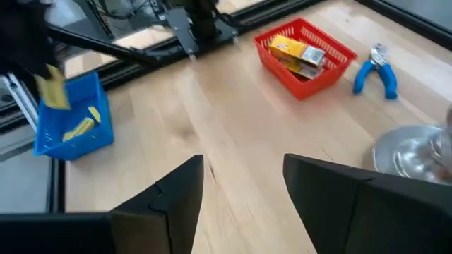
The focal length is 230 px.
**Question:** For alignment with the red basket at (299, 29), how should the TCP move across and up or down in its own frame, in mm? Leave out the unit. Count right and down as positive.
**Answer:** (137, -76)

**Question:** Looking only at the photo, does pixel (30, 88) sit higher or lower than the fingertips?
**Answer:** higher

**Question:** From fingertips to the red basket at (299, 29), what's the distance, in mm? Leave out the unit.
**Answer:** 430

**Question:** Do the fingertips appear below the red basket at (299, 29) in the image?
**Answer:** yes

